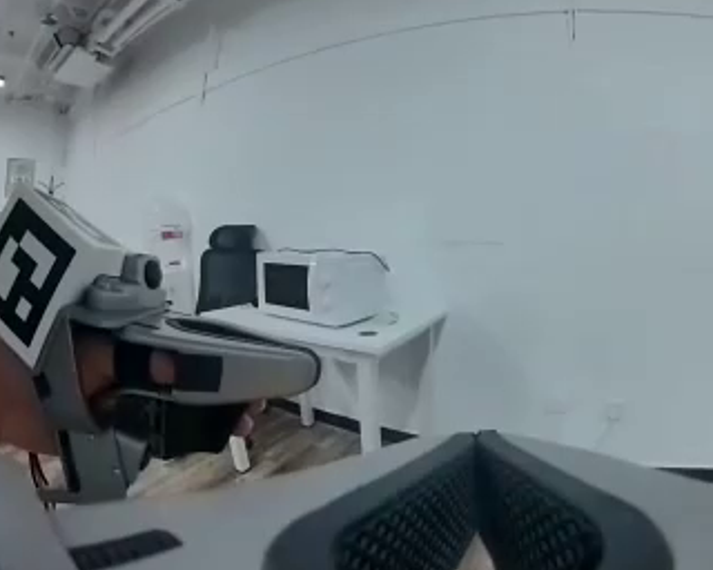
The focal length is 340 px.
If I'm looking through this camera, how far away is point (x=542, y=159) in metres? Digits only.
1.23

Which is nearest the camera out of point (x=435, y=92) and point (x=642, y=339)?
point (x=642, y=339)

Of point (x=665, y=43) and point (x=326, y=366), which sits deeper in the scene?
point (x=326, y=366)

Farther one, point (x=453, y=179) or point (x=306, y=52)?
point (x=306, y=52)

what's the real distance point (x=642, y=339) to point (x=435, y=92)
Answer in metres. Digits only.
1.50

